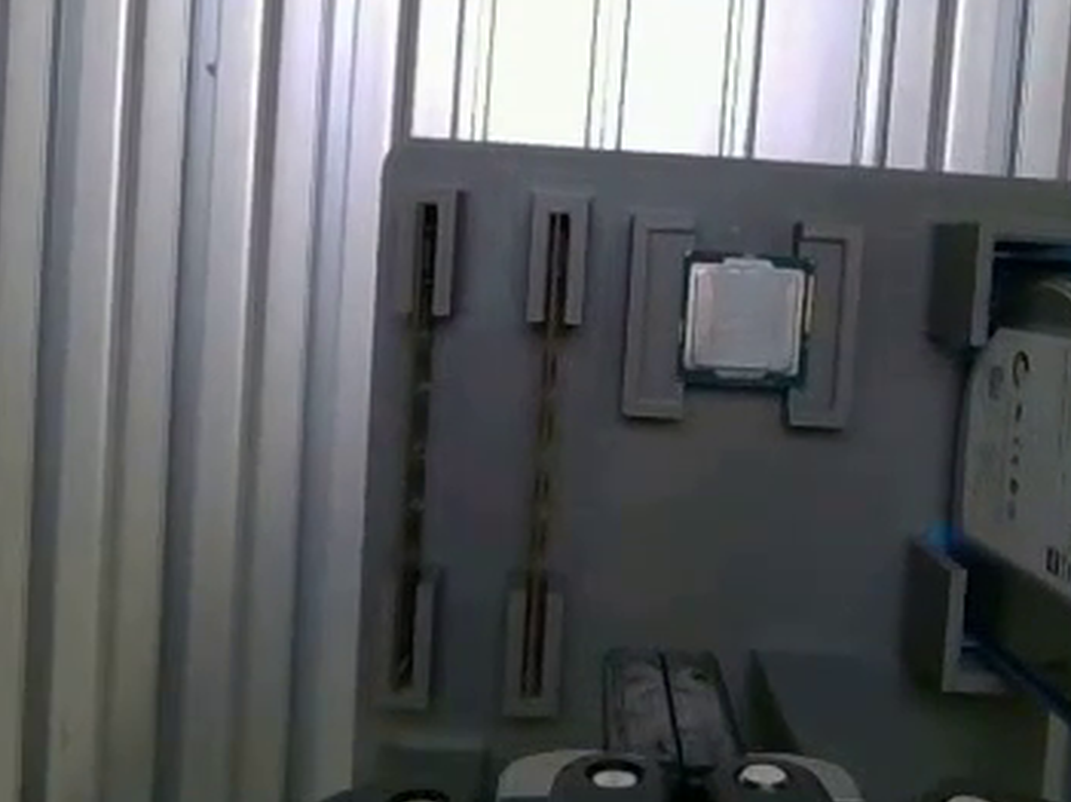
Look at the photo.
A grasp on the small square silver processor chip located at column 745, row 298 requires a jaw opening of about 33 millimeters.
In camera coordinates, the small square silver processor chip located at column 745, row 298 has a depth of 337 millimeters.
